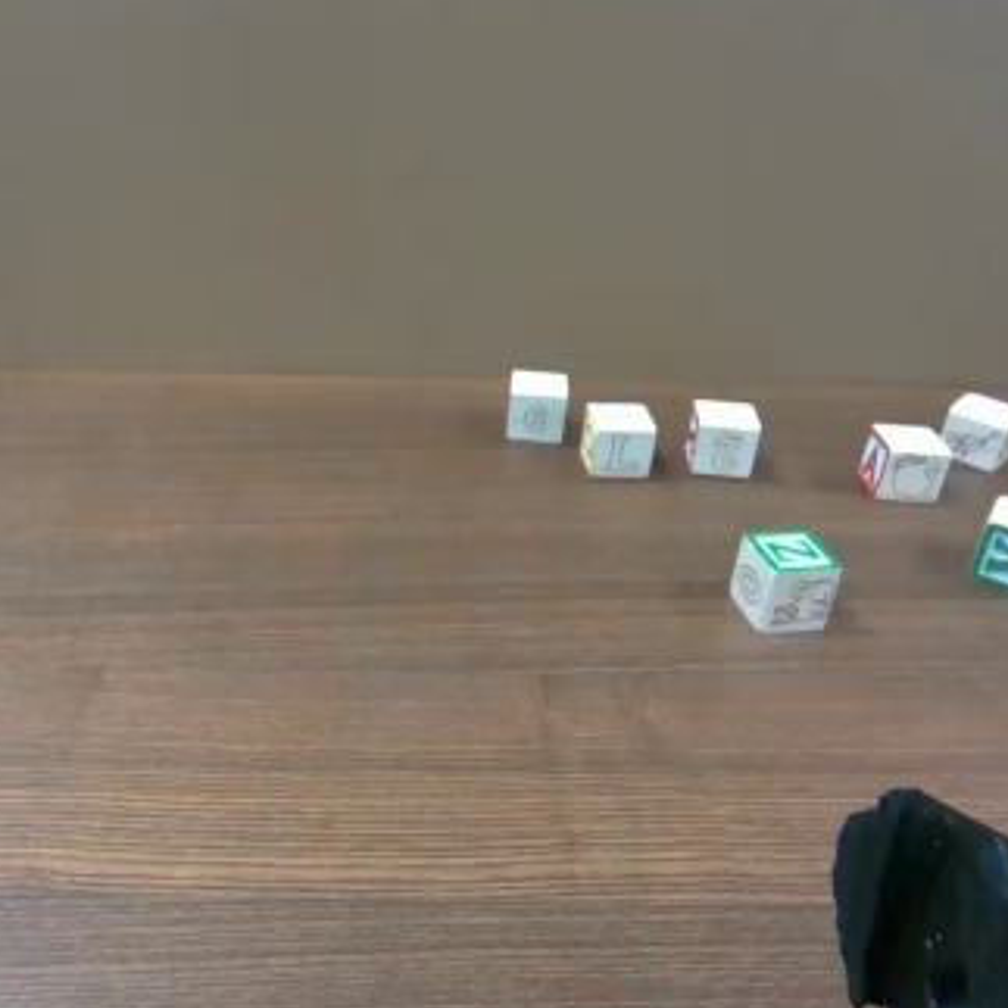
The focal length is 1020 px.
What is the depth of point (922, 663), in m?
0.395
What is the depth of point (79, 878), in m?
0.293
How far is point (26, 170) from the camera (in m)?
0.567
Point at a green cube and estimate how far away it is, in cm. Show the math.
Location: (784, 578)
Endpoints: (731, 582), (841, 582)
Size in the image = 841 - 731 = 110 px
Actual size ≈ 4.2 cm
Distance = focal length · actual size / size in the image = 1020 · 4.2 / 110 = 38.9 cm
